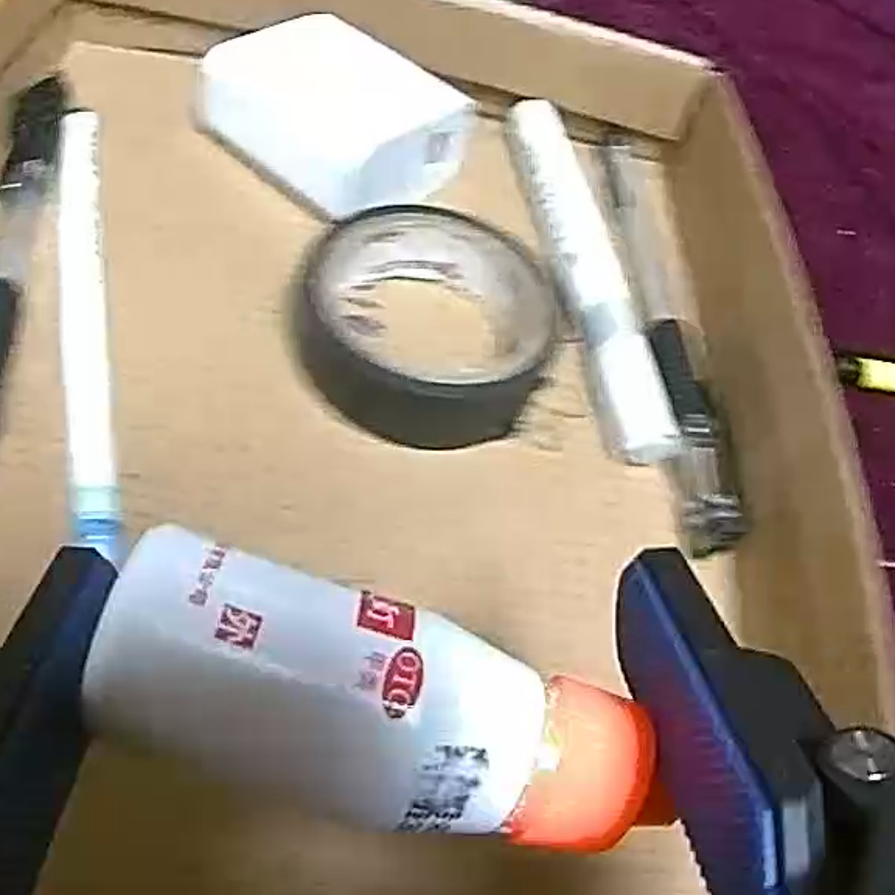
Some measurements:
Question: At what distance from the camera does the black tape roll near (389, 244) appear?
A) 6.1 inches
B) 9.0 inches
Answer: B

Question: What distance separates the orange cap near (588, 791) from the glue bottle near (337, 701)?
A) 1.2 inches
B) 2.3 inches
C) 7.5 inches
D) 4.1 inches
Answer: A

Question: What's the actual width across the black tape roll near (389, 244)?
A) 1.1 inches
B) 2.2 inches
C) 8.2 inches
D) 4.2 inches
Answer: B

